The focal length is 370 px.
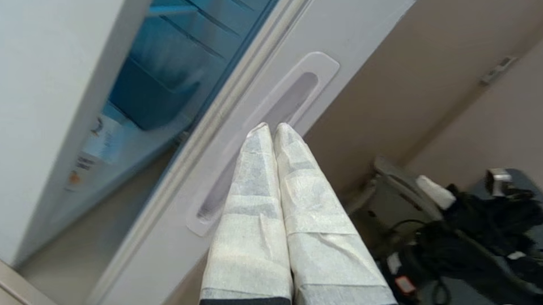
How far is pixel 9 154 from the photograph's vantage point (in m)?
0.240

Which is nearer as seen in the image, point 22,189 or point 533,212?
point 22,189

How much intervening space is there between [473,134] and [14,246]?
1.818m

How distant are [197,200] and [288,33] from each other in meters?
0.123

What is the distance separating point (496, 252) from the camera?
71.5 cm

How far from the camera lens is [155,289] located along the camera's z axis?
29.0 centimetres

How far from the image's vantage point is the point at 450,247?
729 mm

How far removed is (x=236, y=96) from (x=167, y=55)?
0.304m

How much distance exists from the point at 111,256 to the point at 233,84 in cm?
27.7

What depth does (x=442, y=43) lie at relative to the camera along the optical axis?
1.610 m

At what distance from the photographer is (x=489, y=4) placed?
4.997 ft

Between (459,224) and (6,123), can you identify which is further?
(459,224)

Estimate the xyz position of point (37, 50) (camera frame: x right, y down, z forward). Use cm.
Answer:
(-13.6, -6.0, 20.4)

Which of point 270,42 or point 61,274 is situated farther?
point 61,274

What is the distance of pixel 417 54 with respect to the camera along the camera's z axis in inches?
64.75

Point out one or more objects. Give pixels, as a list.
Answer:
- cup [96, 147]
- recessed side handle [268, 119]

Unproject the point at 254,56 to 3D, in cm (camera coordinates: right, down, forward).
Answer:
(-1.0, -5.5, 21.4)

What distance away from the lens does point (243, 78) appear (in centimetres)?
21.8
